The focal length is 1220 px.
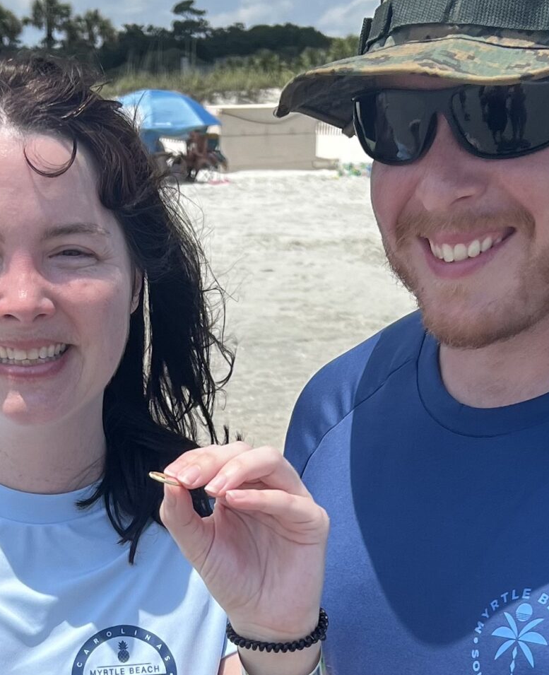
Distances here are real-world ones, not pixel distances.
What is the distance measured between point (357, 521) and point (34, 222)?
0.73 metres

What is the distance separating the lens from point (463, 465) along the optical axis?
1.95 metres

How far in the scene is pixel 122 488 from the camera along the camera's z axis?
214 cm

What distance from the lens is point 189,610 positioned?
6.54 ft

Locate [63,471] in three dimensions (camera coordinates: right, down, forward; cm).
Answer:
(-37, 23, 212)

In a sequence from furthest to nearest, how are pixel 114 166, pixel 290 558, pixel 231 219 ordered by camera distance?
pixel 231 219 → pixel 114 166 → pixel 290 558

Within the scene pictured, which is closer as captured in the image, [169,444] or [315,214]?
[169,444]

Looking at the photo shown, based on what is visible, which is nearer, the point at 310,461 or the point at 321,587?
the point at 321,587

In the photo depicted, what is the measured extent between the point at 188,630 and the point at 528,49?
3.51 ft

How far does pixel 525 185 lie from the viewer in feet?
6.39

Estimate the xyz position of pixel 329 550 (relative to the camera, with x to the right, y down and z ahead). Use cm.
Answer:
(9, 36, 205)

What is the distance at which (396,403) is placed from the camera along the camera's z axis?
2.13 meters

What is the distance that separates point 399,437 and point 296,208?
59.9 feet

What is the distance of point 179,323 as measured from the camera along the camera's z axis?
252cm

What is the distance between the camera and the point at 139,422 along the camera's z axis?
7.67ft

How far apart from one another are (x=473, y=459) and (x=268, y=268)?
12615 mm

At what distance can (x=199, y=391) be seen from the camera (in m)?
2.55

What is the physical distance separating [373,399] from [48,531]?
0.62 meters

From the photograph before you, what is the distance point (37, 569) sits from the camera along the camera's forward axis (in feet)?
6.56

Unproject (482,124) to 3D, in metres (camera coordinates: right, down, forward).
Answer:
(0.32, -0.33, 1.94)

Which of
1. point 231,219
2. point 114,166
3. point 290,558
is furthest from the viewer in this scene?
point 231,219

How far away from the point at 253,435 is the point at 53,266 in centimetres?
575
